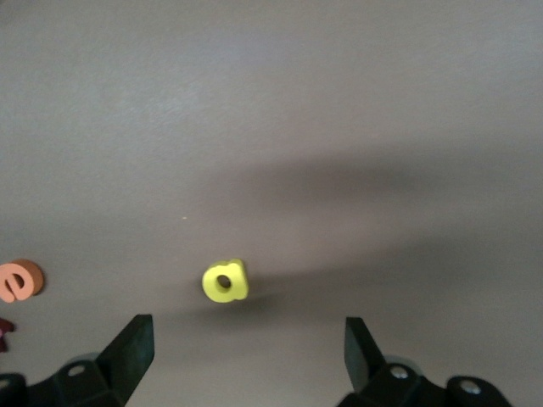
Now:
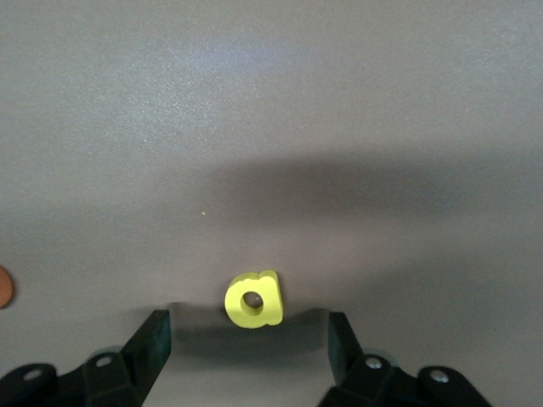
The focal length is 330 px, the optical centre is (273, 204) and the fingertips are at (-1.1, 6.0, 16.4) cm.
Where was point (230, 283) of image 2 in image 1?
[206, 269]
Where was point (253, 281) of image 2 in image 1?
[223, 267]
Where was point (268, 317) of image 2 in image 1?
[236, 294]
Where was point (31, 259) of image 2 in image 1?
[56, 257]
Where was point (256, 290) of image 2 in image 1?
[226, 274]
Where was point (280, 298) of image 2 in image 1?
[245, 280]
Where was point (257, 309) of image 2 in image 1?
[227, 288]
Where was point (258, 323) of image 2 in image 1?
[228, 298]
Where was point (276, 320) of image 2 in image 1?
[242, 295]
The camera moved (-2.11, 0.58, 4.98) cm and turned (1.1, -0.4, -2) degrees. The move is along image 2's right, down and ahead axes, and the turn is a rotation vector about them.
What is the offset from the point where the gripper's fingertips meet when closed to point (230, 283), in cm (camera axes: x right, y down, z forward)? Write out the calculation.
Match in image 1: (206, 269)
Lens distortion: small
Without the rotation = (206, 269) rotated by (-1.1, 0.4, 2) degrees = (206, 273)
Shift in x = 206 - 230 = -24 px
Pixels from centre = 206 - 273 = -67 px
Depth = (focal length * move right - pixels from centre * move ahead) / shift = (330 * (-2.11) - (-67) * 4.98) / (-24) = (-696.3 - (-333.66)) / (-24) = -362.64 / (-24) = 15.1 cm
Right of the camera = (x - centre x) * depth / focal length = (230 - 273) * 15.1 / 330 = -2.0 cm
Down from the camera = (y - centre y) * depth / focal length = (283 - 204) * 15.1 / 330 = 3.6 cm
Offset = (right, down, depth) - fingertips = (-2.0, 3.6, 15.1) - (-1.1, 6.0, 16.4) = (-0.9, -2.4, -1.3) cm
Between the fingers? no
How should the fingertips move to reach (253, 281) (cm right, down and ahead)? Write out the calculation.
Match in image 1: (223, 267)
Lens distortion: small
Without the rotation = (223, 267) rotated by (-1.1, 0.4, 2) degrees = (223, 272)
Shift in x = 223 - 253 = -30 px
Pixels from centre = 223 - 273 = -50 px
Depth = (focal length * move right - pixels from centre * move ahead) / shift = (330 * (-2.11) - (-50) * 4.98) / (-30) = (-696.3 - (-249)) / (-30) = -447.3 / (-30) = 14.9 cm
Right of the camera = (x - centre x) * depth / focal length = (253 - 273) * 14.9 / 330 = -0.9 cm
Down from the camera = (y - centre y) * depth / focal length = (281 - 204) * 14.9 / 330 = 3.5 cm
Offset = (right, down, depth) - fingertips = (-0.9, 3.5, 14.9) - (-1.1, 6.0, 16.4) = (0.2, -2.5, -1.5) cm
Between the fingers? no
